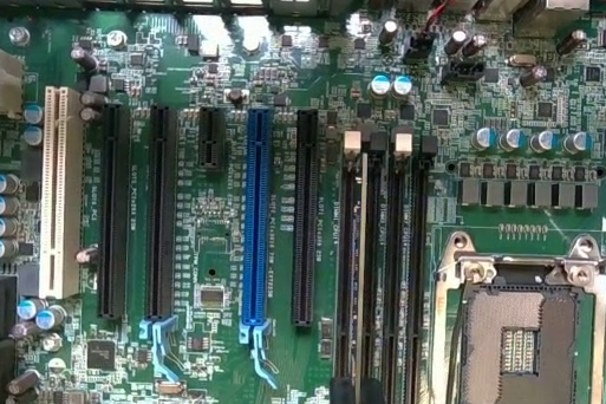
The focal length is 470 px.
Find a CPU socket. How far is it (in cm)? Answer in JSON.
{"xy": [521, 350], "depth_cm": 20.3}
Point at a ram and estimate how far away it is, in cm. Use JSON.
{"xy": [359, 261], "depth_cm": 19.9}
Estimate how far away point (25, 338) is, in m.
0.200
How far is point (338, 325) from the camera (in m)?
0.202
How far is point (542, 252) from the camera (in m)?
0.204
